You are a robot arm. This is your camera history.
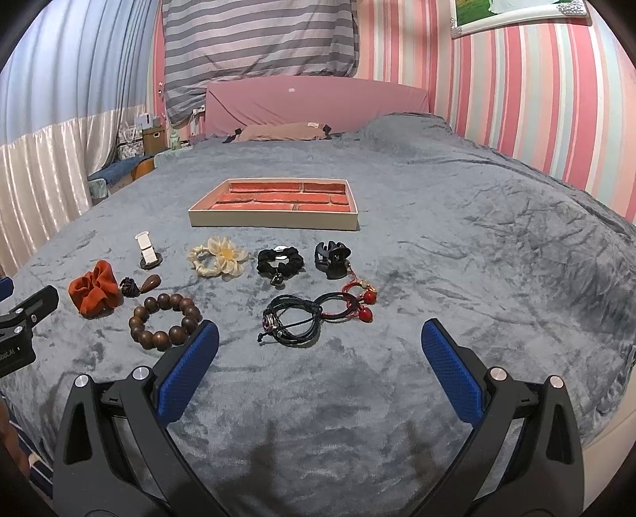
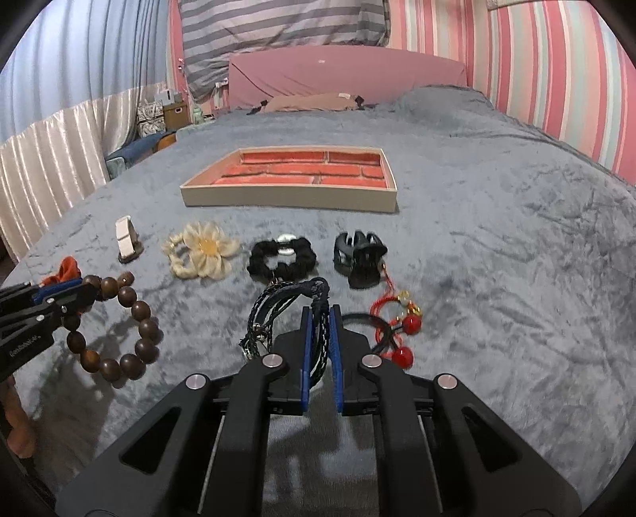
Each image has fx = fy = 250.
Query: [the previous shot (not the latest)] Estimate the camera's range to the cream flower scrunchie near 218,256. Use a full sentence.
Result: In camera coordinates, the cream flower scrunchie near 218,256 has a depth of 31.7 cm.
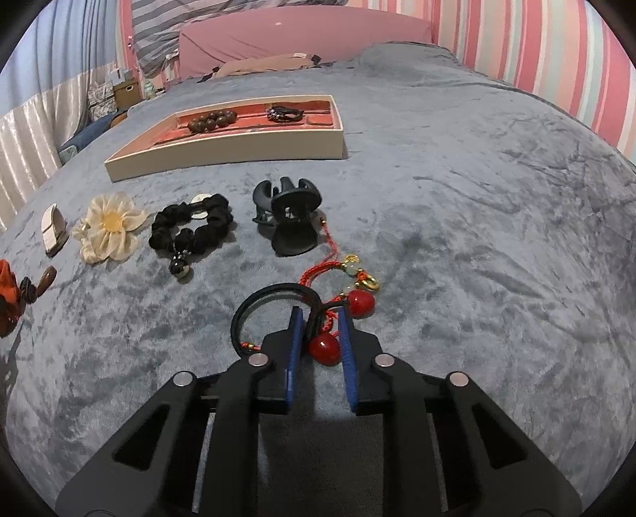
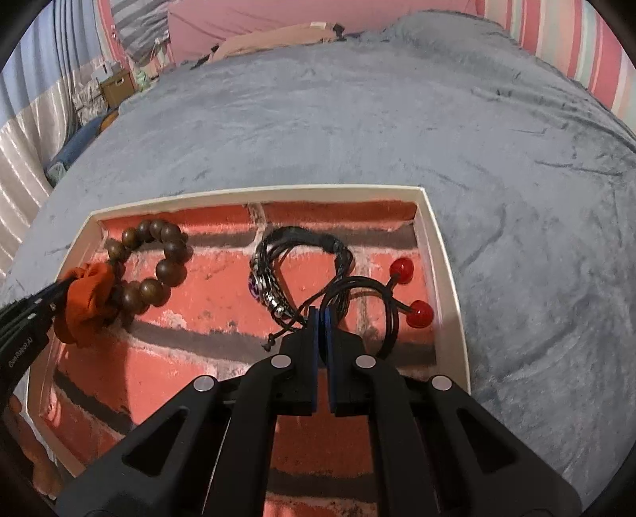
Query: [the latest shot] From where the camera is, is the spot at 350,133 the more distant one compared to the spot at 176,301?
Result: Yes
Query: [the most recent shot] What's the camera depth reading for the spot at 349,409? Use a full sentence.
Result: The distance between the lens and the spot at 349,409 is 6.5 cm.
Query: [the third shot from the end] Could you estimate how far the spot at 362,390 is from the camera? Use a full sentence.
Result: The camera's distance to the spot at 362,390 comes out to 6.5 cm.
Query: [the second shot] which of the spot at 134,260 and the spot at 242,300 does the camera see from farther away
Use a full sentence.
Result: Of the spot at 134,260 and the spot at 242,300, the one with the larger depth is the spot at 134,260.
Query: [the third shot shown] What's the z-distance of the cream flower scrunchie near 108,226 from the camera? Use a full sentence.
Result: Looking through the camera, the cream flower scrunchie near 108,226 is about 14.6 cm away.
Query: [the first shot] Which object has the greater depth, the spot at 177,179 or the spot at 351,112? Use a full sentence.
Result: Of the spot at 177,179 and the spot at 351,112, the one sitting further away is the spot at 351,112.
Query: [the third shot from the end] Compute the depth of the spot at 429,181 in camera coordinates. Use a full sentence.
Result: The spot at 429,181 is at a depth of 41.8 cm.
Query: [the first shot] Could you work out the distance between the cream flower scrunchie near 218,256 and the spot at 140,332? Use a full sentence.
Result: The straight-line distance between the cream flower scrunchie near 218,256 and the spot at 140,332 is 15.0 cm.
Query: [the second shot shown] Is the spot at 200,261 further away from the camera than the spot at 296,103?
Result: No
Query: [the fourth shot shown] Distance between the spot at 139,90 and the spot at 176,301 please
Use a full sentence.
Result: As the crow flies, the spot at 139,90 to the spot at 176,301 is 206.3 cm.
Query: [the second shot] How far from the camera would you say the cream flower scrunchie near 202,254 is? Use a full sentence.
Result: The cream flower scrunchie near 202,254 sits 22.2 cm from the camera.
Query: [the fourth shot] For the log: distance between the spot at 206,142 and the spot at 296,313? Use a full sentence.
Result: As the crow flies, the spot at 206,142 to the spot at 296,313 is 27.9 cm.
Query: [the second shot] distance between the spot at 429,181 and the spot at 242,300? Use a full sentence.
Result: The spot at 429,181 and the spot at 242,300 sit about 39.0 cm from each other.
